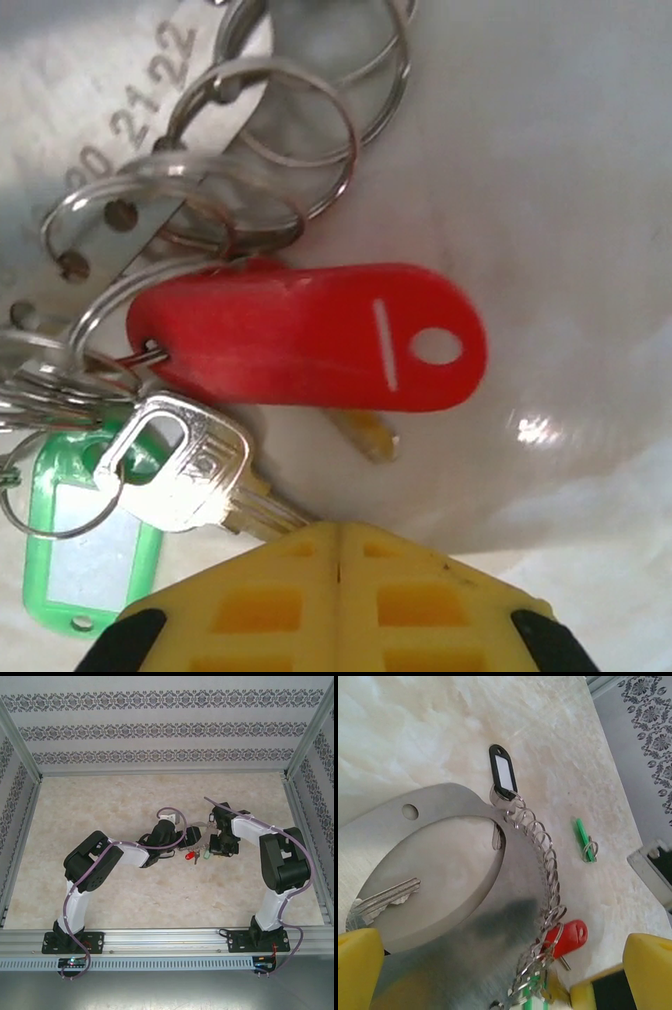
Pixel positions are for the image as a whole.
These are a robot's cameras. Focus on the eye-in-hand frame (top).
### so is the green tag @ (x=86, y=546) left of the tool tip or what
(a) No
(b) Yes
(b)

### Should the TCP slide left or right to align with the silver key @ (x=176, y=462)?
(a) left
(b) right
(a)

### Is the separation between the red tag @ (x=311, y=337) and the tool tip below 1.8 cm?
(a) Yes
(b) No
(b)

